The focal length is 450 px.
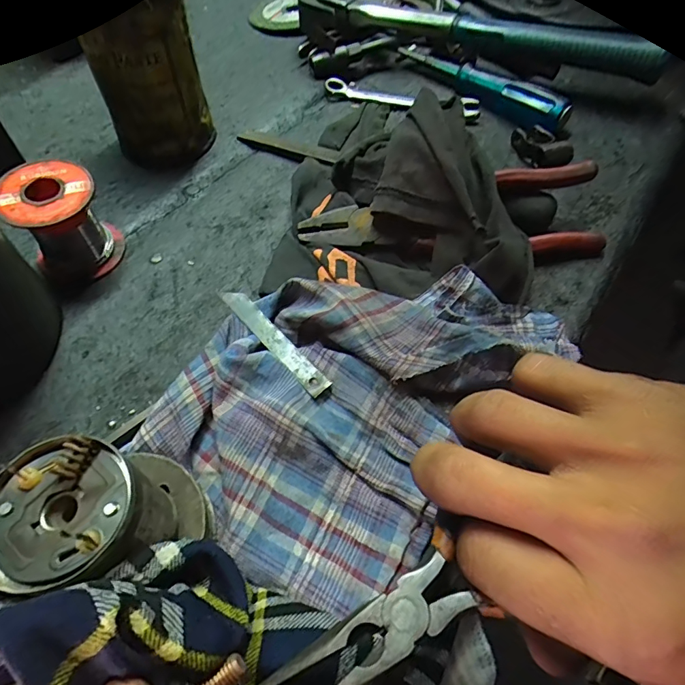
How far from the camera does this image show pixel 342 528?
0.211 metres

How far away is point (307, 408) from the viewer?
23.6 cm

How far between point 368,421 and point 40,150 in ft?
1.162

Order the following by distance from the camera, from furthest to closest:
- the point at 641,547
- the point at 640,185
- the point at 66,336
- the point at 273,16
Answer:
1. the point at 273,16
2. the point at 640,185
3. the point at 66,336
4. the point at 641,547

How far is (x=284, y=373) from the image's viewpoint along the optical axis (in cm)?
24.0

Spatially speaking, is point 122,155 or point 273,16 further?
point 273,16

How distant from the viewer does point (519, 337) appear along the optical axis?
0.832 ft

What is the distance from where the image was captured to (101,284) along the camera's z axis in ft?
0.951

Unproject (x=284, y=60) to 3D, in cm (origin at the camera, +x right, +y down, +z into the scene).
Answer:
(-5.9, -28.5, 45.0)

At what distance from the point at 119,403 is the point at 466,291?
0.680 feet

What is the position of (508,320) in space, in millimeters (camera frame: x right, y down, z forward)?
(95, -13, 255)

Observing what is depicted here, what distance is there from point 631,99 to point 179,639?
0.504 meters

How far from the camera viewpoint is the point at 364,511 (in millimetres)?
211

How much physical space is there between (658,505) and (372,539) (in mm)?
120

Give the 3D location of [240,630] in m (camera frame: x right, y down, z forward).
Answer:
(-0.031, 0.089, 0.138)

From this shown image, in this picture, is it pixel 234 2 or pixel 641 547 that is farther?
pixel 234 2

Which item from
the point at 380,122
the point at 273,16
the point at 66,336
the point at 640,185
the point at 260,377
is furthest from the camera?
the point at 273,16

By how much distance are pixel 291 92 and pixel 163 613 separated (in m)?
0.424

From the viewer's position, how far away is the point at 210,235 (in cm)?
31.4

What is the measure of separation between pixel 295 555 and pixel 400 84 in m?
0.421

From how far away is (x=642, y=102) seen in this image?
1.270 feet

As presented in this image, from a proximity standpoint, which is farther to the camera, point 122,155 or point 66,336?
point 122,155

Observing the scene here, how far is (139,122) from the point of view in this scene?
0.320m
